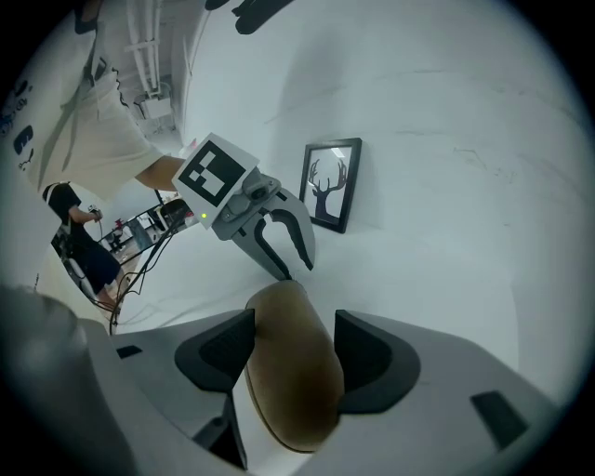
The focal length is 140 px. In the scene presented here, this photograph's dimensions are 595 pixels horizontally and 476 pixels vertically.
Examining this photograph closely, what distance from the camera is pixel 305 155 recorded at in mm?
358

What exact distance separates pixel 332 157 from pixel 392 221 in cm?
20.1

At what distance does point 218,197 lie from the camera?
136mm

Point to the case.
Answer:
[293,373]

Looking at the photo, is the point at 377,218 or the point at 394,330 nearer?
the point at 394,330

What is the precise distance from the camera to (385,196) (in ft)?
0.861

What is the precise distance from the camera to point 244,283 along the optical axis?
9.63 inches

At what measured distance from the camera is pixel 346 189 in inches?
11.49

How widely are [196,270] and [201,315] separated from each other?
0.455 ft

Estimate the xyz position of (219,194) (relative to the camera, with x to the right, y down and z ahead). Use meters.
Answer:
(-0.079, -0.048, 0.136)

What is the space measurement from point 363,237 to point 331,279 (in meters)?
0.137

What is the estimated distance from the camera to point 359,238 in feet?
0.970

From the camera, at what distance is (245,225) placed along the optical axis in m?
0.170

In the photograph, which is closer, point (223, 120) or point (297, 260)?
point (297, 260)

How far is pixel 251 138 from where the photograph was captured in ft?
1.786

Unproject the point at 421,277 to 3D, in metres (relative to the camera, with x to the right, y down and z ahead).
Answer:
(0.211, 0.062, 0.183)

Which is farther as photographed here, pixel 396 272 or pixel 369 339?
pixel 396 272
